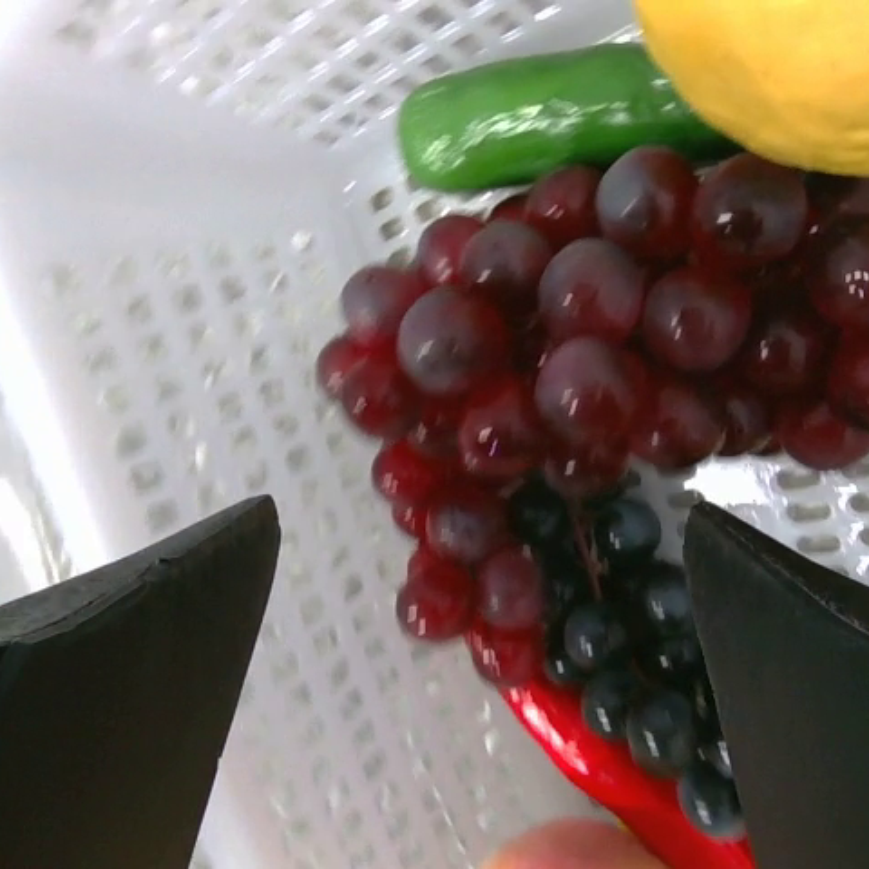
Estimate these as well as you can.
Robot self-check: advance 10 cm in gripper direction; still short of the white basket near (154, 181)?
A: Yes B: No
B
In order to align with the yellow lemon near (831, 85), should the arm translate left or right?
A: left B: right
B
What distance is the yellow lemon near (831, 85) from the camera at?
A: 17.6 cm B: 5.4 cm C: 31.8 cm D: 9.7 cm
D
